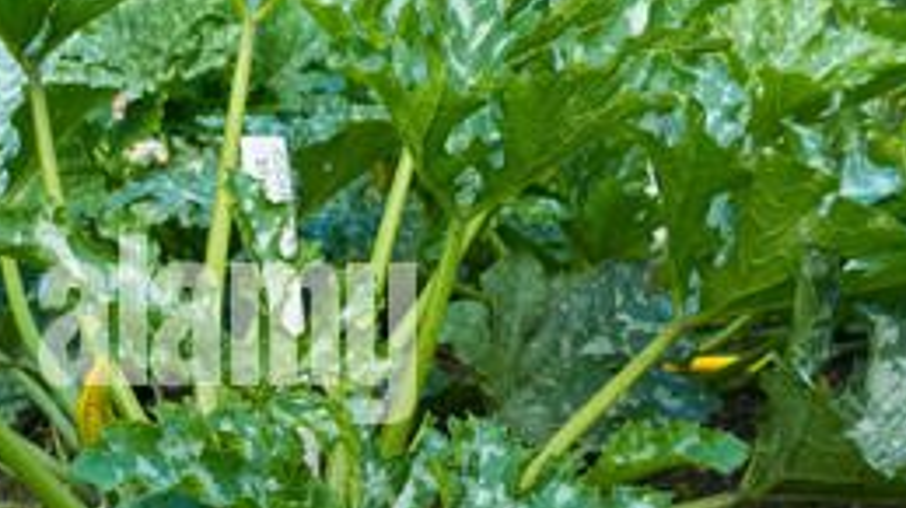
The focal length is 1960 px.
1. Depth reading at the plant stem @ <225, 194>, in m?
~1.40 metres
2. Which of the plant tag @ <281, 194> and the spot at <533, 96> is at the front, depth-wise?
the spot at <533, 96>
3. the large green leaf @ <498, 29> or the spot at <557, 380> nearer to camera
the large green leaf @ <498, 29>
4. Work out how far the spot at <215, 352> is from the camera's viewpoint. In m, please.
~1.35 metres
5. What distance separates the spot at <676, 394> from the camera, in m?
~1.60 metres
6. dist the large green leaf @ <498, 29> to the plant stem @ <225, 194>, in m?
~0.22 metres
